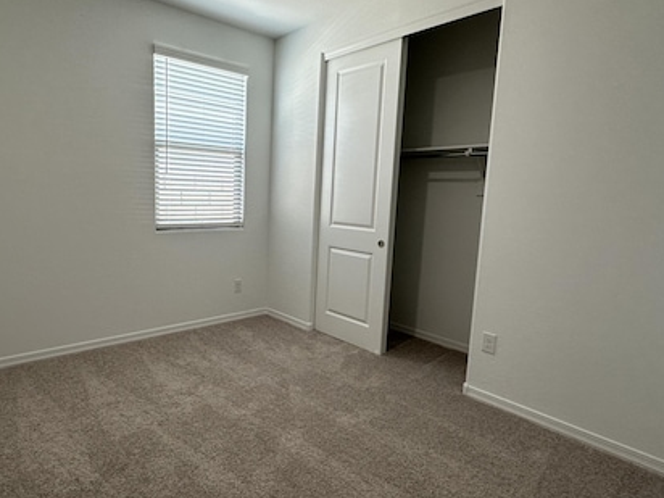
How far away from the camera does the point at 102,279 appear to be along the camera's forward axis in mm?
2930

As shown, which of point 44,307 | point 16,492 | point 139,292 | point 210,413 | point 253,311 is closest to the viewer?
point 16,492

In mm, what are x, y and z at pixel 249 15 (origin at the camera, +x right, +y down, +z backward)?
(-681, -1867, -3262)

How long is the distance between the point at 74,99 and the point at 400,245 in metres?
2.84

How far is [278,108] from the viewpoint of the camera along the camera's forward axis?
3.81 m

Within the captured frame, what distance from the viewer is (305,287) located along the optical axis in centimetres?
371

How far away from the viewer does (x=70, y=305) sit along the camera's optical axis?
278 cm

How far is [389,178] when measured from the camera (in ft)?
10.2

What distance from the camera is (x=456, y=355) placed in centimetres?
343

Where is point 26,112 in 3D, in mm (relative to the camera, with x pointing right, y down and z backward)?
(-1961, -879, -2440)

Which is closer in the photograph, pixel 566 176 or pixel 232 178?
pixel 566 176

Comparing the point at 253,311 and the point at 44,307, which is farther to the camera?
the point at 253,311

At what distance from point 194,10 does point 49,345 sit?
2.74 m

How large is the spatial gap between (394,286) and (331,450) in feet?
6.99

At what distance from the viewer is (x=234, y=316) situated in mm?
3824

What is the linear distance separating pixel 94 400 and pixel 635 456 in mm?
2793

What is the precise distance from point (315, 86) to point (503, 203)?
72.1 inches

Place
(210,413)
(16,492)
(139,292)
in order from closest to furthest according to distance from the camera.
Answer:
(16,492) < (210,413) < (139,292)

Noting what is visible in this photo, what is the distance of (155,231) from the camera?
3185 mm

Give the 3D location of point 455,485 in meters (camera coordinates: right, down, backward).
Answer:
(0.51, 1.01, -1.87)

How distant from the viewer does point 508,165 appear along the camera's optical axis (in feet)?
8.15

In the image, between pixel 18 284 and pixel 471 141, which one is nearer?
pixel 18 284

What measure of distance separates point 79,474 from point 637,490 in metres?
2.40
